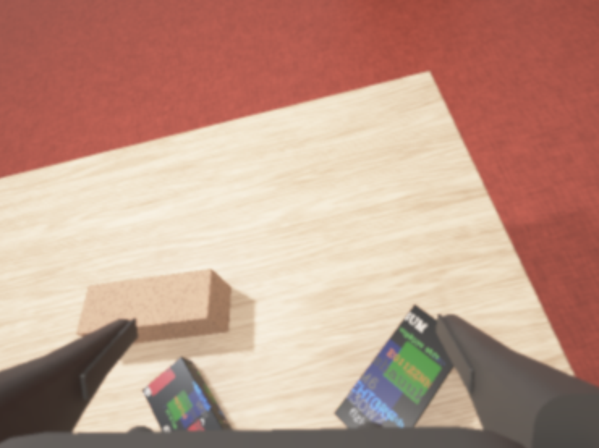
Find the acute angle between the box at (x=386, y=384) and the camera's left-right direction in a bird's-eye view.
~47°.
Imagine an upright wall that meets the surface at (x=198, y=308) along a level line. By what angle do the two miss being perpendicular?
~1°.
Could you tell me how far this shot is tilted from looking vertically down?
~31°.
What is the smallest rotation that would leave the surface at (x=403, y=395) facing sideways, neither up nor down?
~90°.
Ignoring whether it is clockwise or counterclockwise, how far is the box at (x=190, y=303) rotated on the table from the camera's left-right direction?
~2°.
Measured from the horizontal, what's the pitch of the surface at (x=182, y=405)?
~0°.
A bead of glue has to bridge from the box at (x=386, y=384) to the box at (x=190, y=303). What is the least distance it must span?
~16.6 cm.
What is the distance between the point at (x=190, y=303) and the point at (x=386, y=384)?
~23.0 cm.
